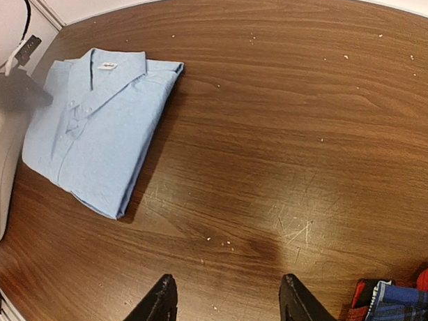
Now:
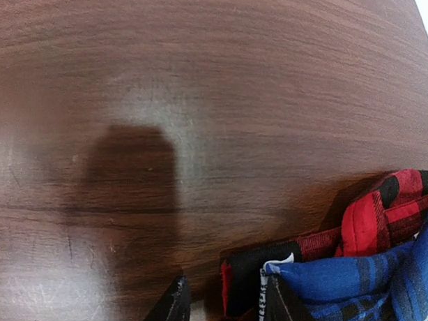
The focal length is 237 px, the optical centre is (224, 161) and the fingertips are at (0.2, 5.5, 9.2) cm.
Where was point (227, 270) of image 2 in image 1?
[360, 285]
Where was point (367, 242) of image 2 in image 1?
out of view
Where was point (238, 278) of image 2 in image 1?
[364, 290]
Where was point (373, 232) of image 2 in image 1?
out of view
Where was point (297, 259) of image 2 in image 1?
[393, 283]
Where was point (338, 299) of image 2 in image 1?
[405, 305]
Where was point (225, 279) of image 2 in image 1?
[358, 290]
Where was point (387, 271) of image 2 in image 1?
out of view
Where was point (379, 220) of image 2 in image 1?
out of view
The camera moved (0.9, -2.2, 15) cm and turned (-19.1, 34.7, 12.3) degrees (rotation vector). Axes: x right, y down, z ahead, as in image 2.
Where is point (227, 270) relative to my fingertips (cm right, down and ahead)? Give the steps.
Match in image 1: (360, 285)
Lens distortion: too large to triangulate
Depth by eye ≈ 9.7 cm
Right of the camera ≈ 0.1 cm
Down from the camera ≈ 4.8 cm
Offset = (right, down, depth) − fingertips = (0.1, 4.8, 9.7) − (0.2, 5.5, 9.2) = (-0.1, -0.7, 0.5) cm
Is that point where the fingertips would close? maybe
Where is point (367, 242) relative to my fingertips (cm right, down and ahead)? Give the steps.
Match in image 1: out of view, so can't triangulate
Depth by eye ≈ 9.8 cm
Right of the camera ≈ 7.2 cm
Down from the camera ≈ 4.1 cm
Offset = (right, down, depth) − fingertips = (7.2, 4.1, 9.8) − (0.2, 5.5, 9.2) = (7.0, -1.4, 0.6) cm
Is that point where the fingertips would close? no
